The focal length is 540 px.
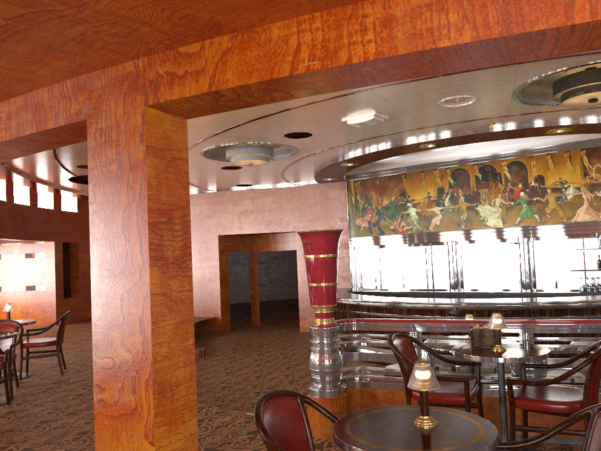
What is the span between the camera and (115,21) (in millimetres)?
1845

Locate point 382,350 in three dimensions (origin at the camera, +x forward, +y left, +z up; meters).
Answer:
(9.00, -1.37, -2.11)

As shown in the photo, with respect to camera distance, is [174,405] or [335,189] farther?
[335,189]

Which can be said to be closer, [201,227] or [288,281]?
[201,227]

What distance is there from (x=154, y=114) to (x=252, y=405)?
5.16 metres

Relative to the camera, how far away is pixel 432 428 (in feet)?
6.92

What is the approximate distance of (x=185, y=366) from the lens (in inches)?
89.7

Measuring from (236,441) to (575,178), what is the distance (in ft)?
27.1

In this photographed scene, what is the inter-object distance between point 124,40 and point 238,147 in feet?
22.2

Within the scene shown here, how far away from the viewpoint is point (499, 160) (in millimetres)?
10599

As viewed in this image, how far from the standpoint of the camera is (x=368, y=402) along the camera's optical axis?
439cm

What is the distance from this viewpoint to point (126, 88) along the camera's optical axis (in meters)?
2.22

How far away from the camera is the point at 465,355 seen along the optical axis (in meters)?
3.57

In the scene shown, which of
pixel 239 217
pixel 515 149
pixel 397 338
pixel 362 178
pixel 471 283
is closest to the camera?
pixel 397 338

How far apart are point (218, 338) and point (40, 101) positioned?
10472 millimetres

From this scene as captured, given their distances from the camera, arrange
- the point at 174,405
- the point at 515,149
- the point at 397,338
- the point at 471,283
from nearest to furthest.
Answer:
1. the point at 174,405
2. the point at 397,338
3. the point at 515,149
4. the point at 471,283

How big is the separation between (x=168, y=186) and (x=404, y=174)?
394 inches

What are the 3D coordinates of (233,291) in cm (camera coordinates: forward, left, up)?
(2290, 285, -282)

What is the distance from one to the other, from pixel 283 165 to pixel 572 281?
19.1ft

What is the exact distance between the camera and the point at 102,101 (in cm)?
228

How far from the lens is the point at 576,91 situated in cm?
587

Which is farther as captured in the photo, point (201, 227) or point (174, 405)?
point (201, 227)

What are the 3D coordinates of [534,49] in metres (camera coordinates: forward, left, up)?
(1.74, -0.75, 0.57)
